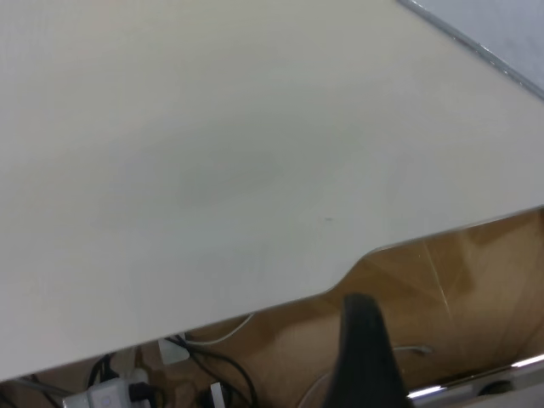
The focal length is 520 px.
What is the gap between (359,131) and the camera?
1.571ft

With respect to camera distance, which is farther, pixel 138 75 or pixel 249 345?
pixel 249 345

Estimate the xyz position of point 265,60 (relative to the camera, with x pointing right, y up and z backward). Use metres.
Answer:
(-0.012, 0.142, -0.495)

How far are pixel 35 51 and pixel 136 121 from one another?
119 mm

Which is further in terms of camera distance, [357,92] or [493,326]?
[493,326]

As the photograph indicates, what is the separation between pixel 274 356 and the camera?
3.303 ft

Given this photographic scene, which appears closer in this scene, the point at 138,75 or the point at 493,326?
the point at 138,75

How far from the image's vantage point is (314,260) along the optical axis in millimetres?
446

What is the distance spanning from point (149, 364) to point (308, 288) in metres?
0.65

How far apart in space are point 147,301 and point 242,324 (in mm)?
604

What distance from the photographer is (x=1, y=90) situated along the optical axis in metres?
0.48

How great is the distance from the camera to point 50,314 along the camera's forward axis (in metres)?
0.43

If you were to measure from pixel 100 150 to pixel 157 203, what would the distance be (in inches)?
2.83

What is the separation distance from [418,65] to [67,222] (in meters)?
0.35

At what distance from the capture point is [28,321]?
0.43 meters

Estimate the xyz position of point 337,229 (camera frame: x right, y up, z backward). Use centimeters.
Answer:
(5.2, -1.7, -45.4)

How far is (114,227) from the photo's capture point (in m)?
0.45

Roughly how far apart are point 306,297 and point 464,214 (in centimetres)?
15.7

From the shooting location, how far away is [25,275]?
439 millimetres

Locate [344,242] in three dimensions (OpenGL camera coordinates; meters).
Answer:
(0.058, -0.028, -0.451)

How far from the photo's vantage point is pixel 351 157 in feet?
1.55
